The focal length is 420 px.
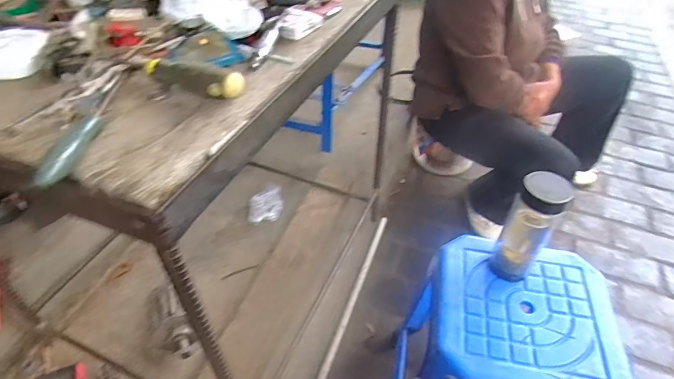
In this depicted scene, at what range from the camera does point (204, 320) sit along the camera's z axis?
17.44 inches

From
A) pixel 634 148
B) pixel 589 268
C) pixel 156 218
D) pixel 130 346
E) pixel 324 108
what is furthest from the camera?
pixel 634 148

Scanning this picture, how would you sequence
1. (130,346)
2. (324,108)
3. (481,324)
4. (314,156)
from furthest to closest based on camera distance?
(314,156), (324,108), (130,346), (481,324)

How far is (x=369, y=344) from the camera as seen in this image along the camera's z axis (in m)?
1.097

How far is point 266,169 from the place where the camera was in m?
1.255

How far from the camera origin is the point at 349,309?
1117 millimetres

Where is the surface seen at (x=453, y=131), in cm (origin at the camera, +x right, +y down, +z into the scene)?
(36.5, -18.2, 131.3)

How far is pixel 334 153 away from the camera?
55.21 inches

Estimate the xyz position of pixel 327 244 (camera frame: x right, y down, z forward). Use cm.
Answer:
(-2.4, 13.4, 102.5)

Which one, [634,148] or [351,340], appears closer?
[351,340]

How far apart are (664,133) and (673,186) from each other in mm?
426

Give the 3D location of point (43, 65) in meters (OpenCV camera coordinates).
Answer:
(-0.343, -0.145, 0.489)

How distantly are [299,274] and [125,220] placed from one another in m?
0.649

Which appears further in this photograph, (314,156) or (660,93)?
(660,93)

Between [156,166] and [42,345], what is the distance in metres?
0.792

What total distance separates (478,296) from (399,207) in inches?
32.60

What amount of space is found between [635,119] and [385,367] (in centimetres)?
165.6

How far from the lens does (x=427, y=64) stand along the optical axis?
52.40 inches

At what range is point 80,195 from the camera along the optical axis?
1.162 feet

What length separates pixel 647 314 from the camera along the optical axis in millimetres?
1156

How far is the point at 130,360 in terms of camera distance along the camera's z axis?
849mm

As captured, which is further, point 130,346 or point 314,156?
point 314,156

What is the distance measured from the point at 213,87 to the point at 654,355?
4.155 feet
